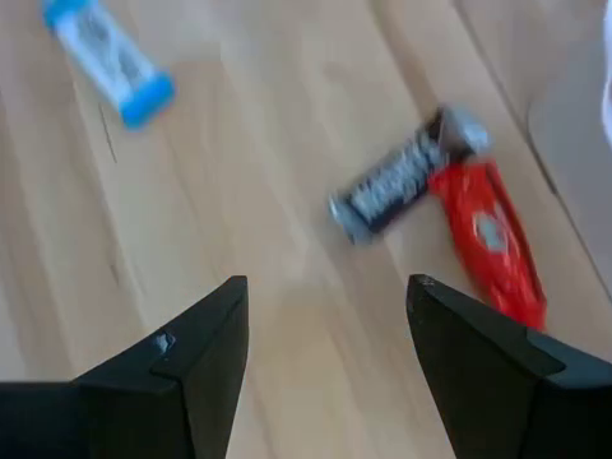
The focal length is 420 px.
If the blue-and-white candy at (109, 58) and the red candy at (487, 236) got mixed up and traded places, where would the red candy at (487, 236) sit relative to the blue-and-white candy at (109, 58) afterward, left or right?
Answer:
Left.
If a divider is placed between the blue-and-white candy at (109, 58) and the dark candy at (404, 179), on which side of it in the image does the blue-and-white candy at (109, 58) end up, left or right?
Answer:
Left.
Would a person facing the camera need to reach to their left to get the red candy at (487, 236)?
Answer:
Yes.
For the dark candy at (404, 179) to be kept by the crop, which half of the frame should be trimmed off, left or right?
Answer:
Left.
